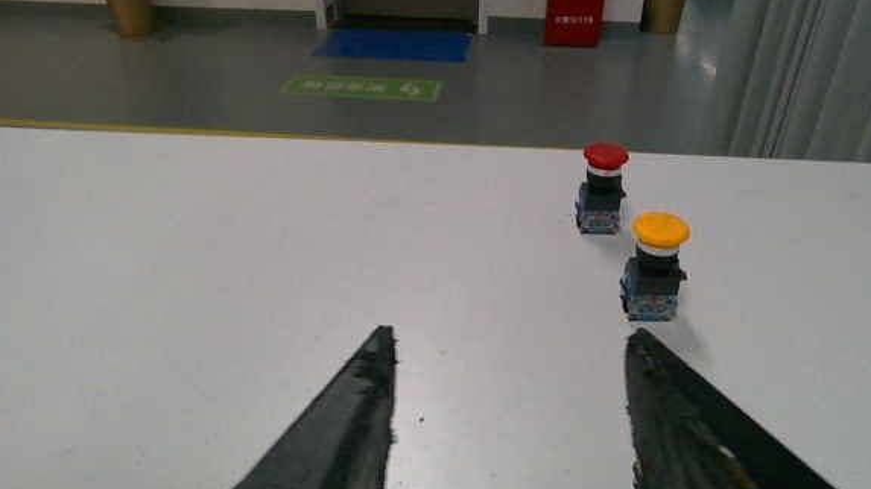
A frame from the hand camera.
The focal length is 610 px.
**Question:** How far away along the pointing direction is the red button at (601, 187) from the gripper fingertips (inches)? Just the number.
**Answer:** 14.9

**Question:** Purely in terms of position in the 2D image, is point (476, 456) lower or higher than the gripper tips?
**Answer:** Lower.

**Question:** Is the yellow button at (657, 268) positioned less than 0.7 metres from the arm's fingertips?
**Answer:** Yes.

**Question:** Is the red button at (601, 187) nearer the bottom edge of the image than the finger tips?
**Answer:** No.

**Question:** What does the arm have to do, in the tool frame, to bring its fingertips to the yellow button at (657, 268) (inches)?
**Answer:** 5.2 to the right, 6.7 down, 10.2 forward

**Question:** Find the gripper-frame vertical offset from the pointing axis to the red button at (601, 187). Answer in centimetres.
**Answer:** 17.1 down

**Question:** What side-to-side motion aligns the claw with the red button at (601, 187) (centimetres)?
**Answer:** 11.9 to the right

